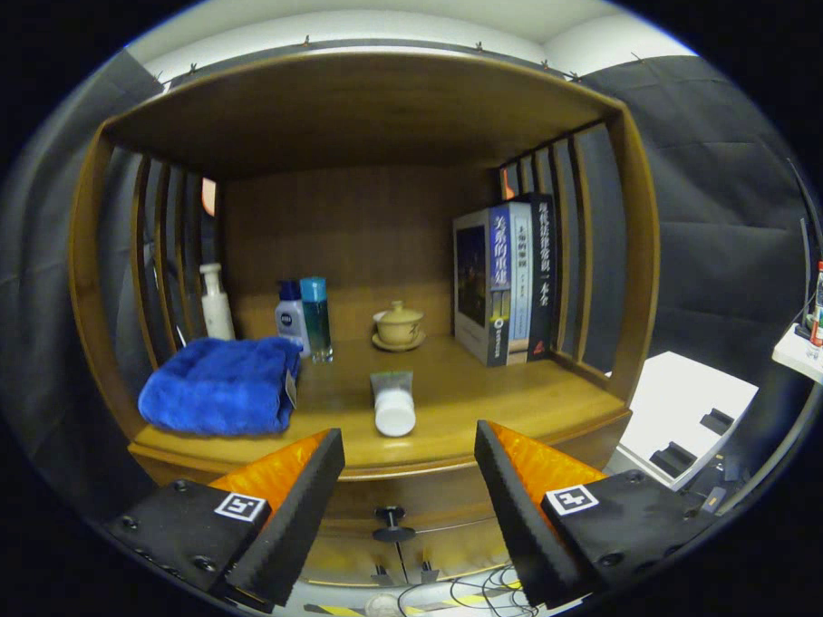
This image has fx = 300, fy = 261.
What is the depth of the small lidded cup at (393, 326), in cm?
48.0
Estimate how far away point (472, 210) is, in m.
0.540
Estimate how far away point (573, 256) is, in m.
0.349
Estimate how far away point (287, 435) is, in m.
0.246
